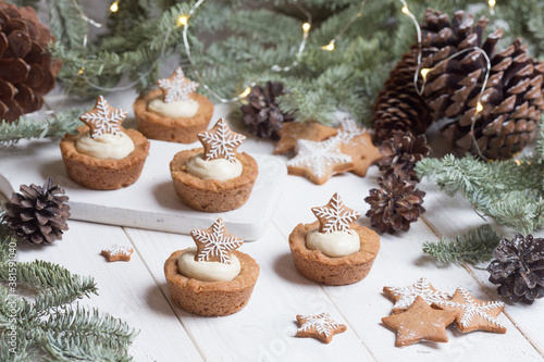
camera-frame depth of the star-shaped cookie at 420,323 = 76.0 centimetres.
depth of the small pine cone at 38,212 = 80.5 centimetres.
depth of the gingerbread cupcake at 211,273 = 75.4 centimetres.
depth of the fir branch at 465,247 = 84.0 centimetres.
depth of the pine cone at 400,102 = 96.5 centimetres.
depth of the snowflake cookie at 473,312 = 77.2 centimetres.
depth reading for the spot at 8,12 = 92.6 centimetres.
